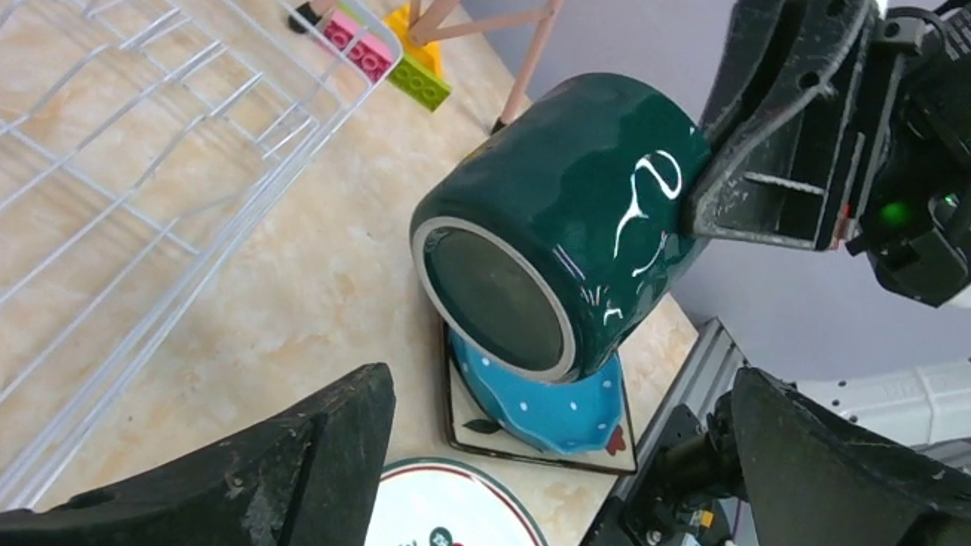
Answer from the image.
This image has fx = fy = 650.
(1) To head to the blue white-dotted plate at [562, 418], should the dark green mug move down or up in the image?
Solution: Down
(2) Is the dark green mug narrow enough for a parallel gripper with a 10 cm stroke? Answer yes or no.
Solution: Yes
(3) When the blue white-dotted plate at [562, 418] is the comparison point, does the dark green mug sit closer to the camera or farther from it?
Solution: Closer
